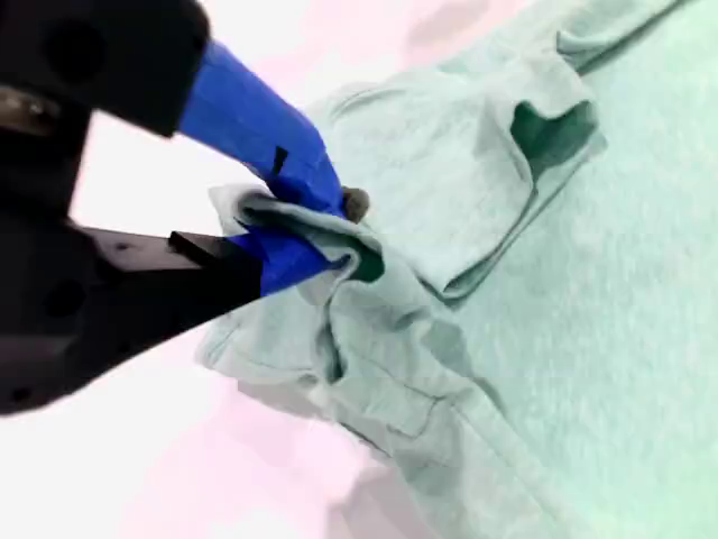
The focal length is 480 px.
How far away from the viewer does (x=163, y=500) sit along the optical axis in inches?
7.28

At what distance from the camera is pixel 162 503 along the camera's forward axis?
0.607ft

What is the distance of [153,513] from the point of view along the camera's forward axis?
18.7cm

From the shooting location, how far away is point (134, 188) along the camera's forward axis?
0.255m

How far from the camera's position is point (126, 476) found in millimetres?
203
